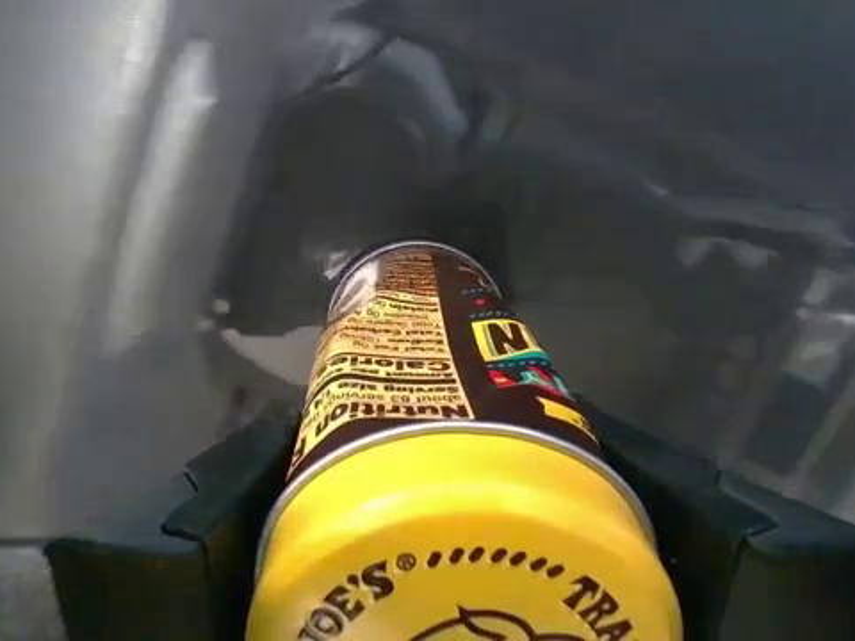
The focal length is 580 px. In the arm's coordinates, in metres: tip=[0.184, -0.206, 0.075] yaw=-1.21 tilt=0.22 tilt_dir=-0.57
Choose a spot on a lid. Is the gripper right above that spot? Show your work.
Lid: pixel (458, 508)
Going straight down, the gripper lands at: (427, 426)
Offset right in the image ≈ -0.010 m, after correcting for the viewing angle (in raw pixels, the point is right of the landing spot)
Offset up in the image ≈ 0.012 m, after correcting for the viewing angle (in raw pixels, the point is below the landing spot)
Image right, in the arm's axes = (cos(yaw), sin(yaw)) = (cos(-1.21), sin(-1.21)) = (0.353, -0.936)
Image up, in the arm's axes = (-sin(yaw), cos(yaw)) = (0.936, 0.353)
Move = offset right × image right + offset up × image up = -0.010 × (0.353, -0.936) + 0.012 × (0.936, 0.353) = (0.008, 0.014) m
Goal = tip + move = (0.184, -0.206) + (0.008, 0.014) = (0.192, -0.192) m
Length of the move = √(0.008² + 0.014²) = 0.016 m
Lined up (within 0.02 m)? 0.016 < 0.02, so yes
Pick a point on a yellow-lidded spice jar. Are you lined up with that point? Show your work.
Yellow-lidded spice jar: pixel (421, 410)
Going straight down, the gripper lands at: (427, 426)
Offset right in the image ≈ -0.011 m
Offset up in the image ≈ 0.017 m
Image right, in the arm's axes = (cos(yaw), sin(yaw)) = (cos(-1.21), sin(-1.21)) = (0.353, -0.936)
Image up, in the arm's axes = (-sin(yaw), cos(yaw)) = (0.936, 0.353)
Move = offset right × image right + offset up × image up = -0.011 × (0.353, -0.936) + 0.017 × (0.936, 0.353) = (0.012, 0.016) m
Goal = tip + move = (0.184, -0.206) + (0.012, 0.016) = (0.196, -0.190) m
Length of the move = √(0.012² + 0.016²) = 0.02000 m
Lined up (within 0.02 m)? 0.02000 ≥ 0.02, so no
